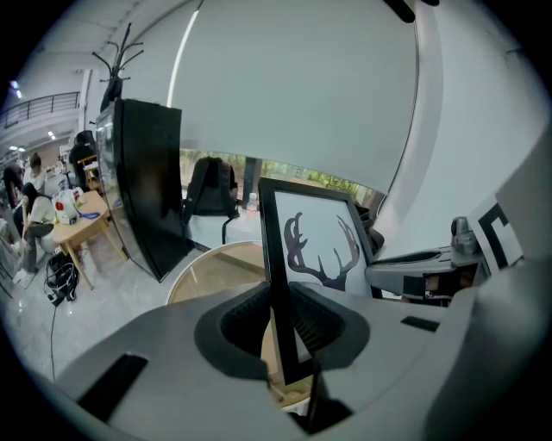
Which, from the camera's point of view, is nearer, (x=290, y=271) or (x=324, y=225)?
(x=290, y=271)

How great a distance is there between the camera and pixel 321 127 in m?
0.60

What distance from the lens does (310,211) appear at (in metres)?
0.15

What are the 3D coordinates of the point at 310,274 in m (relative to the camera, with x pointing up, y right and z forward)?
(-0.058, 0.033, 0.125)

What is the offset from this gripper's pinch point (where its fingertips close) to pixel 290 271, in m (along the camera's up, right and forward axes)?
(0.001, 0.003, 0.010)

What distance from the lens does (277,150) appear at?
27.70 inches

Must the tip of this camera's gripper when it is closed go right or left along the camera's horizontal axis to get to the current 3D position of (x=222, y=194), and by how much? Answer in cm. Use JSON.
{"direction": "left", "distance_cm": 36.6}

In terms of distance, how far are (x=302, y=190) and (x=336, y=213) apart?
5.4cm

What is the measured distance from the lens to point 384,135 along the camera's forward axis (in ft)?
1.75

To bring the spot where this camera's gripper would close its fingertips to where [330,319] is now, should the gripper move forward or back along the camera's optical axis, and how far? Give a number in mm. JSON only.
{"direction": "back", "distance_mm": 51}

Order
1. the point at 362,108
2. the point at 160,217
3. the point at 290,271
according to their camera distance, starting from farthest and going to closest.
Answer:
the point at 160,217
the point at 362,108
the point at 290,271

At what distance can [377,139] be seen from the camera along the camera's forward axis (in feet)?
1.81

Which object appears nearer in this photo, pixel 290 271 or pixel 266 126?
pixel 290 271

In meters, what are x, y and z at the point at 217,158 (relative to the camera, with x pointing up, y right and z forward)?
(0.406, -0.410, 0.783)

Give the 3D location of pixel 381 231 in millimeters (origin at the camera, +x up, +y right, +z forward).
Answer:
(-84, 660, 707)

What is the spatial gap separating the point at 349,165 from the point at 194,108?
1.12 metres

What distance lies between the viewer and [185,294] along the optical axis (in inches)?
14.34

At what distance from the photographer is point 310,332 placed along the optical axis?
0.250ft

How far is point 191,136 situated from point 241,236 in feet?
2.71

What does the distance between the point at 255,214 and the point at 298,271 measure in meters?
0.68

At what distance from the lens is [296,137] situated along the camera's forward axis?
0.65 metres

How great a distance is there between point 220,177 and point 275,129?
45.2cm

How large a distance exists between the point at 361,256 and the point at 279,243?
0.11m

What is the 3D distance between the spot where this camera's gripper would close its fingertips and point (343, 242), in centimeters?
8.5

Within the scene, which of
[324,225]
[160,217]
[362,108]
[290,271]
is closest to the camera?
[290,271]

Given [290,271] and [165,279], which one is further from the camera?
[165,279]

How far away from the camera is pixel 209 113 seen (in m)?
0.67
